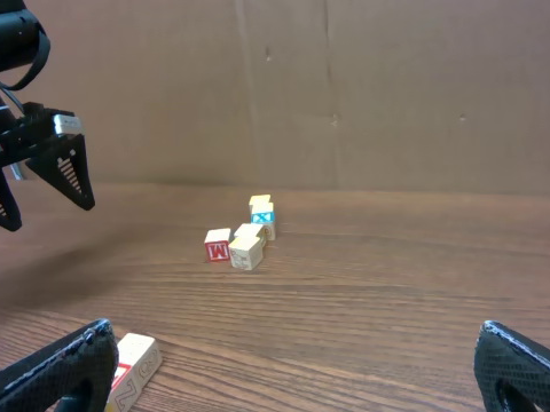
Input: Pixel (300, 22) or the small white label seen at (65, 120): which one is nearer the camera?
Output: The closer one is the small white label seen at (65, 120).
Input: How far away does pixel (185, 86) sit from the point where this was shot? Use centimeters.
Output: It's 67.6 centimeters away.
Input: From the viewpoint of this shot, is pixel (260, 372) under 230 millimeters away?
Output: No.
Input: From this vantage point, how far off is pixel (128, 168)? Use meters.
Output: That's 0.826 meters.
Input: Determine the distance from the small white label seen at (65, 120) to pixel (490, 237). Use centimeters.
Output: About 53.4 centimeters, straight-line.
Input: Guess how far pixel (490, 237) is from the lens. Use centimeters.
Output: Somewhere near 44.7 centimeters.
